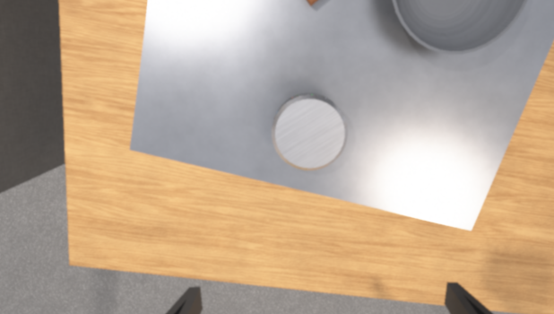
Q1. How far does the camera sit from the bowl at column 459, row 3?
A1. 0.392 m

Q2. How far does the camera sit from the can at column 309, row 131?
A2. 0.403 m

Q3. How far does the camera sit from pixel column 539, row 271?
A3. 0.475 m

